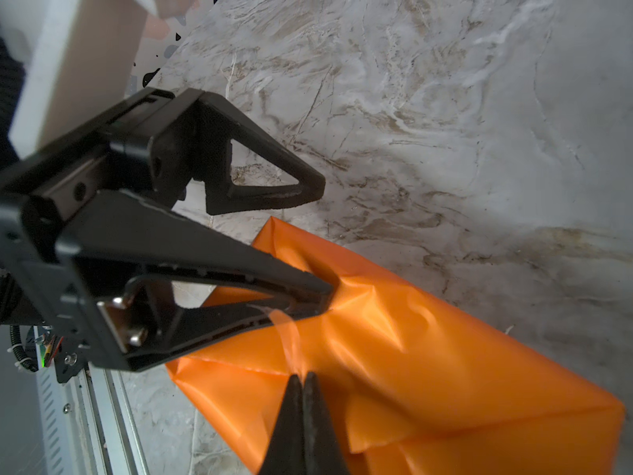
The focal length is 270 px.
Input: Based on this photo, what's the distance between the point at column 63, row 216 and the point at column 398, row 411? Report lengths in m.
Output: around 0.113 m
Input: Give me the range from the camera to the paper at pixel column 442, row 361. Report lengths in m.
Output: around 0.084 m
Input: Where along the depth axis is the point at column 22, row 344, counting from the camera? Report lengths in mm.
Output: around 360 mm
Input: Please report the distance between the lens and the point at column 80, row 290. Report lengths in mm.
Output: around 69 mm
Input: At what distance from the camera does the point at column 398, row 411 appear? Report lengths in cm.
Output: around 8.3 cm
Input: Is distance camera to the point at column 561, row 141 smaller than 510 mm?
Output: yes
